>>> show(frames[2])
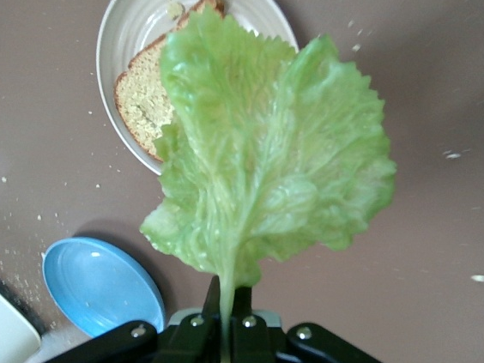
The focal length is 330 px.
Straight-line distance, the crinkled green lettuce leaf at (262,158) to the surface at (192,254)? 52 mm.
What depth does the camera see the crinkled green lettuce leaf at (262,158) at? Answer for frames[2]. 148 mm.
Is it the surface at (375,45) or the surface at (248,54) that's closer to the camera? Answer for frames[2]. The surface at (248,54).
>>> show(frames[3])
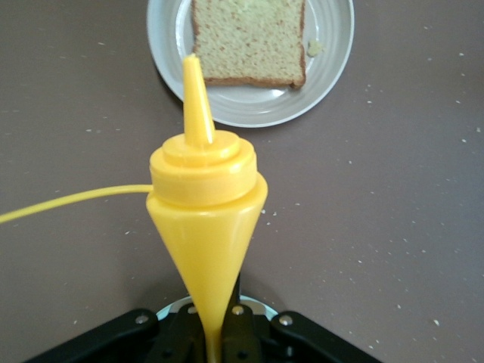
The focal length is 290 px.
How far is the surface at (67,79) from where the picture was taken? 308 mm.
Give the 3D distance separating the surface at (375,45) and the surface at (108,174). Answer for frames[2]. 324 mm.
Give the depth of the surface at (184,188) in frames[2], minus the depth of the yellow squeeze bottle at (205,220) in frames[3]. 64 mm.
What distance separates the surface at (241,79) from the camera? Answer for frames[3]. 288 mm.
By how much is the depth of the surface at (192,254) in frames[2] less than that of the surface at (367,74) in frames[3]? 165 mm.
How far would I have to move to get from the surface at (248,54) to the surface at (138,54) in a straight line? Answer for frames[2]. 190 mm.
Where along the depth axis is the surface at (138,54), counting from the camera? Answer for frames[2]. 306 mm.
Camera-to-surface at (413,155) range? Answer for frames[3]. 315 mm.
